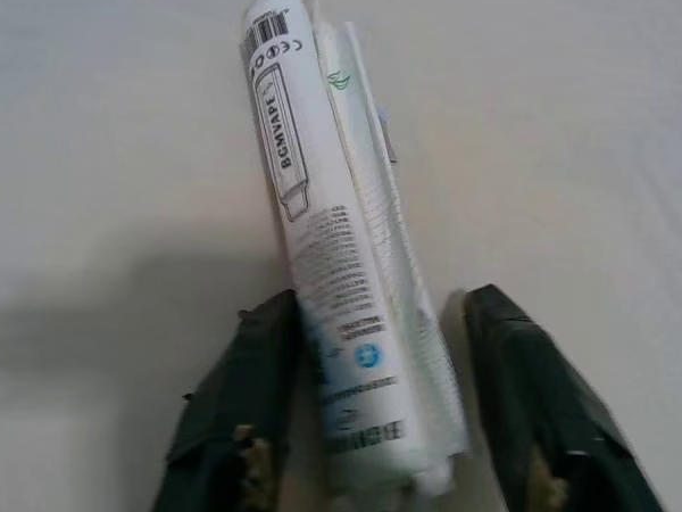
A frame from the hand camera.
1. Between the spot at pixel column 275, row 267 and the white tube at column 338, row 270, how far is it?
A) 56 mm
B) 27 mm
C) 13 mm
C)
2. Between the spot at pixel column 298, row 122 and the spot at pixel column 647, row 354, how far is it?
A) 224 mm
B) 64 mm
C) 97 mm
D) 147 mm
C)
3. Between the spot at pixel column 433, row 211 and the spot at pixel column 427, row 358, how far is it?
A) 179 mm
B) 59 mm
C) 34 mm
D) 103 mm
C)
4. Between the spot at pixel column 540, row 204 and the spot at pixel column 180, row 431, how far is it?
A) 66 mm
B) 97 mm
C) 44 mm
B)
